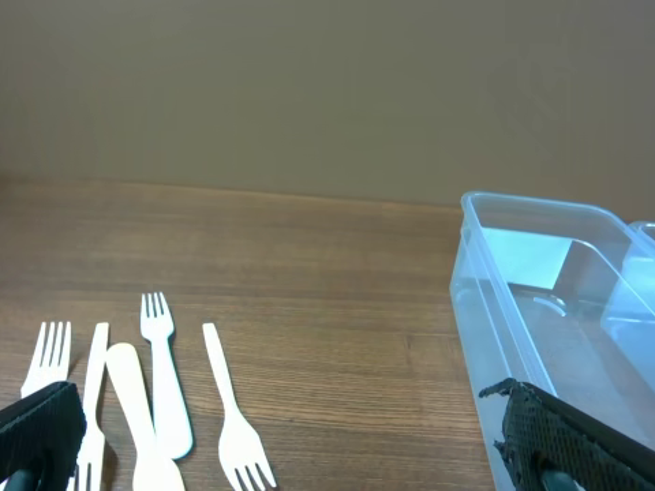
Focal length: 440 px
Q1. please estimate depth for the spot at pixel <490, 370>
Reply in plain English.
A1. It's 12 inches away.

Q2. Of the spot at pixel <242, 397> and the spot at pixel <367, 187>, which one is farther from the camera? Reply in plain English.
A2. The spot at pixel <367, 187>.

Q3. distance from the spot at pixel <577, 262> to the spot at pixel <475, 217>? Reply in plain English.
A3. I'd say 5 inches.

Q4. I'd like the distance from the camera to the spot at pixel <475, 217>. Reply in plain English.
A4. The depth is 14 inches.

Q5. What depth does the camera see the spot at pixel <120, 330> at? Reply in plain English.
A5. The spot at pixel <120, 330> sits about 14 inches away.

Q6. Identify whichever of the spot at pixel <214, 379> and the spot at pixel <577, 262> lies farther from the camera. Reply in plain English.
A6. Looks like the spot at pixel <577, 262>.

